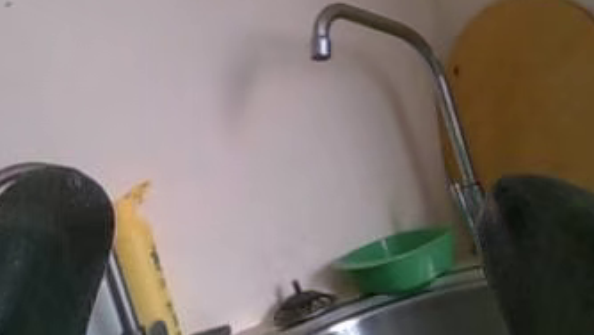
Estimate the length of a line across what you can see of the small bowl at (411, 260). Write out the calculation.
Real size ≈ 11.9 cm
Endpoints: (351, 276), (452, 250)
Size in the image = sqrt((452 - 351)^2 + (276 - 250)^2) = 104 px
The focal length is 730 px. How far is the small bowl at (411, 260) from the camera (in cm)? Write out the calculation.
Distance = focal length * real size / size in the image = 730 * 11.9 / 104 = 83.5 cm
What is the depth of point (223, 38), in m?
0.870
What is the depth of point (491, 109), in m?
0.863
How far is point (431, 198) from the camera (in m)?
0.950
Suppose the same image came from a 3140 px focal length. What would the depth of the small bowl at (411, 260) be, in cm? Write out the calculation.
Distance = focal length * real size / size in the image = 3140 * 11.9 / 104 = 359.3 cm
